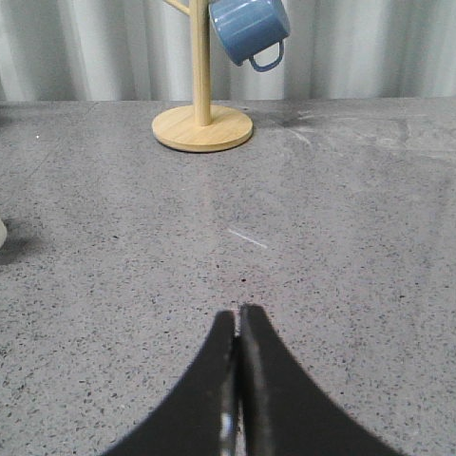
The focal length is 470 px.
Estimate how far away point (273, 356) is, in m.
0.088
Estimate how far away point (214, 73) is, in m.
0.700
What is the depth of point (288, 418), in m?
0.069
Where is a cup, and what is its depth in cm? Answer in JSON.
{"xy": [248, 26], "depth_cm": 48.7}
